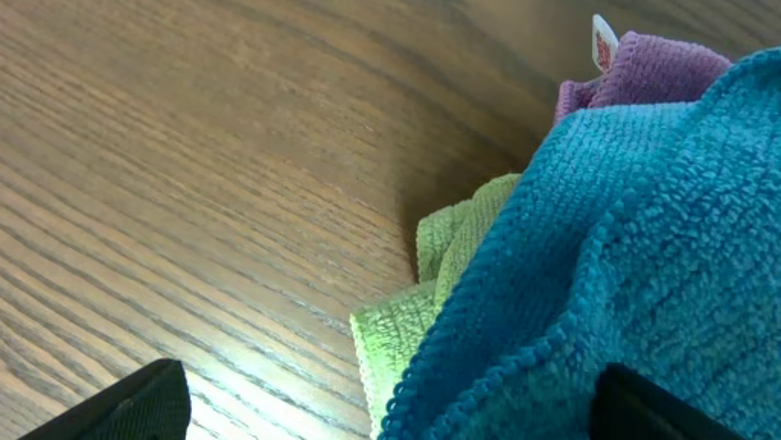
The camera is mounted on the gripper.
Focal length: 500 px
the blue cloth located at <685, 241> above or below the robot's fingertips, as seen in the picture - above
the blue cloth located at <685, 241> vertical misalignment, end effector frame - up by 1 inch
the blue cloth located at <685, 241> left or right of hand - right
